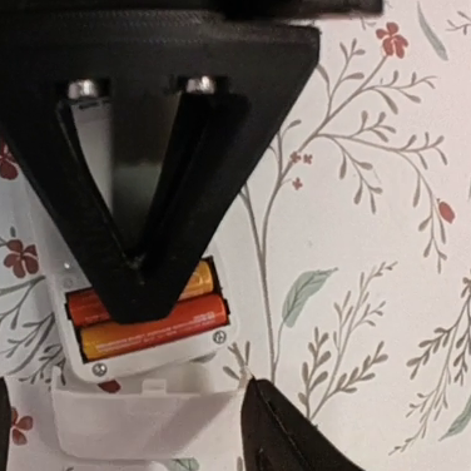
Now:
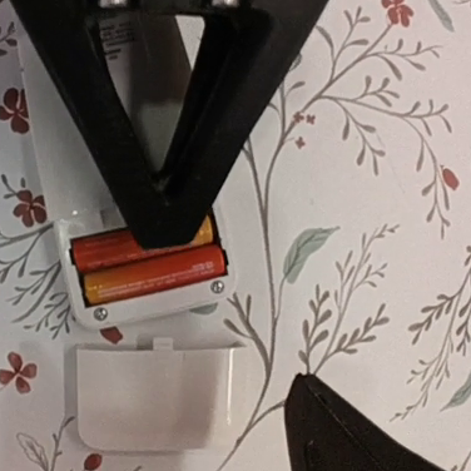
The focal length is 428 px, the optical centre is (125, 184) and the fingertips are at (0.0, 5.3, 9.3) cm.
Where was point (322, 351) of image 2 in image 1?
[322, 392]
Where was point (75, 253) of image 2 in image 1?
[71, 308]
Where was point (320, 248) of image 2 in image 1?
[318, 290]
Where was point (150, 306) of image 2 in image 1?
[151, 359]
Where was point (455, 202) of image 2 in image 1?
[451, 235]
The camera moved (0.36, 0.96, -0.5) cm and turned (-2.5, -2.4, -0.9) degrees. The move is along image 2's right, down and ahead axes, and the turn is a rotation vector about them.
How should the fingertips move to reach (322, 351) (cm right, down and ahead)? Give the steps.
Same point in image 1: (322, 392)
Lens distortion: too large to triangulate
Depth ≈ 13.4 cm
Right of the camera ≈ 7.1 cm
Down from the camera ≈ 6.0 cm
Offset = (right, down, depth) − fingertips = (7.1, 6.0, 13.4) − (0.0, 5.3, 9.3) = (7.1, 0.7, 4.1) cm
Would the fingertips close on that exact spot? no
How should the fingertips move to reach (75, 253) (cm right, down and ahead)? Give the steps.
Same point in image 1: (71, 308)
Lens distortion: small
With the camera's turn undone = (71, 308) rotated by (2.5, 2.4, 0.9) degrees = (88, 287)
Parallax in y = 287 − 253 = 34 px
Pixels from centre = 287 − 184 = 103 px
Depth = (focal length × move down − pixels from centre × move ahead) / parallax = (428 × 0.96 − 103 × (-0.5)) / 34 = (410.88 − (-51.5)) / 34 = 462.38 / 34 = 13.6 cm
Right of the camera = (x − centre x) × depth / focal length = (75 − 125) × 13.6 / 428 = -1.6 cm
Down from the camera = (y − centre y) × depth / focal length = (253 − 184) × 13.6 / 428 = 2.2 cm
Offset = (right, down, depth) − fingertips = (-1.6, 2.2, 13.6) − (0.0, 5.3, 9.3) = (-1.6, -3.1, 4.3) cm
Would the fingertips close on that exact spot? no
